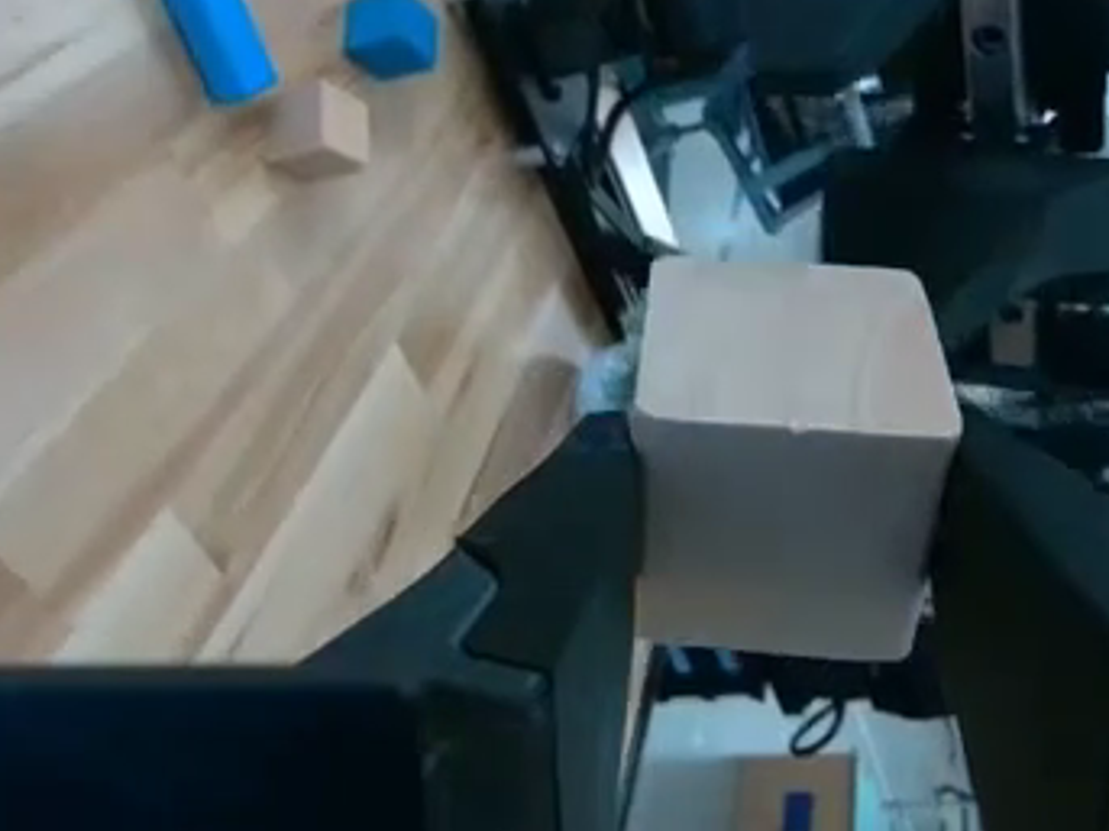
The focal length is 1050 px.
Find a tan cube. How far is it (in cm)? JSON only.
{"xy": [796, 409], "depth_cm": 9.8}
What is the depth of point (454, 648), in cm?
6.0
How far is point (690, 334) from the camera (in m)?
0.11
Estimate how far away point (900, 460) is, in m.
0.10
